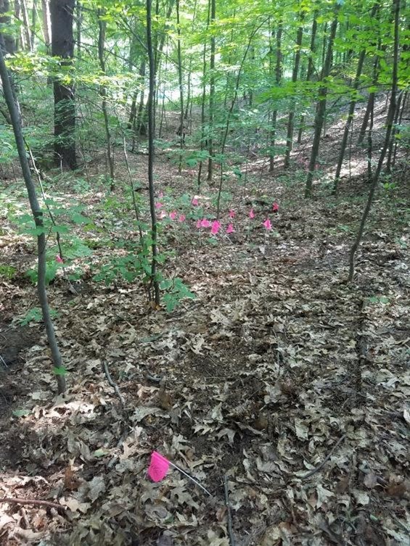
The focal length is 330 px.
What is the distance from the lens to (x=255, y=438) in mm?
2689

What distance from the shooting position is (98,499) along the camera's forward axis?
232cm

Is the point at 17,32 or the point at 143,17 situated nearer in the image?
the point at 17,32

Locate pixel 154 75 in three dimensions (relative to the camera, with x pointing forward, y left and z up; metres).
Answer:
(3.56, 0.55, 2.12)

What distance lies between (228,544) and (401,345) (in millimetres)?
2586

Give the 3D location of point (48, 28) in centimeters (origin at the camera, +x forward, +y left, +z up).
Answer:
(1525, 717, 1123)

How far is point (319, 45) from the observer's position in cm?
1223

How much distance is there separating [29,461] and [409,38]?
603cm

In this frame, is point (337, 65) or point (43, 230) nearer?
point (43, 230)

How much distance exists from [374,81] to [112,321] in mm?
5232

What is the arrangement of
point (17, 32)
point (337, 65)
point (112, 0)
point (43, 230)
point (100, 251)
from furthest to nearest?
1. point (337, 65)
2. point (100, 251)
3. point (112, 0)
4. point (17, 32)
5. point (43, 230)

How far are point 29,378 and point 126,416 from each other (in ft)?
4.21

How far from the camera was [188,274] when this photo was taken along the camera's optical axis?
5445 millimetres

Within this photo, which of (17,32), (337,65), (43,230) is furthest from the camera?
(337,65)

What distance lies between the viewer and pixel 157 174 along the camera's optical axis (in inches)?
472

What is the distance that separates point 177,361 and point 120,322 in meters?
1.15

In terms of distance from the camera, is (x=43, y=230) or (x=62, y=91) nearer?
(x=43, y=230)

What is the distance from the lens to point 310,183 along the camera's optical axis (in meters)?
9.27

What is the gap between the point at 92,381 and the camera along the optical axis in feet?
11.2

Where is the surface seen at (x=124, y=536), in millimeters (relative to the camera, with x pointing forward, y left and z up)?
(2082, 505, -1656)

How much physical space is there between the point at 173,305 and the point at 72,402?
1.38 m

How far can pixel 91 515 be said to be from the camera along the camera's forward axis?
7.25 feet

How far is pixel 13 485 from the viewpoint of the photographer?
7.95 ft
